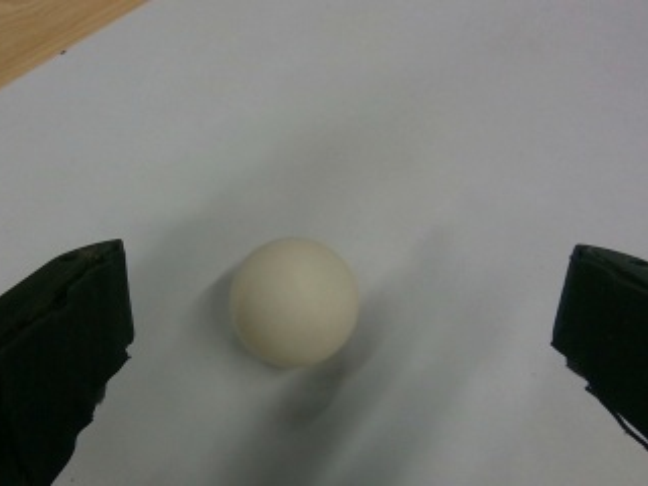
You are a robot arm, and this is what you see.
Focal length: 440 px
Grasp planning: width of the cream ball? I'd put it at 1.5 inches.
